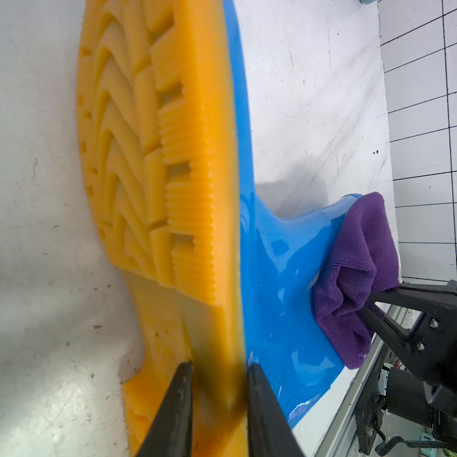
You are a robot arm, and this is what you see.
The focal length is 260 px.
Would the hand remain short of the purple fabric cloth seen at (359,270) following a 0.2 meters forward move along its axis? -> no
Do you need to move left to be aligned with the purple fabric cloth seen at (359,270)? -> no
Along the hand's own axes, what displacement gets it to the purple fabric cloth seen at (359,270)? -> 0.117 meters to the right; 0.031 meters down; 0.104 meters forward
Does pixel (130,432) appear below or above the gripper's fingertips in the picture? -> below
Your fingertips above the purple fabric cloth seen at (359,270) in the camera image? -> no
